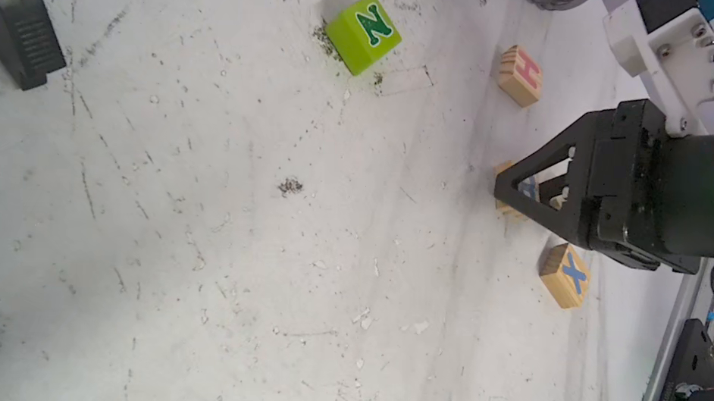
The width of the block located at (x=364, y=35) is 33mm.
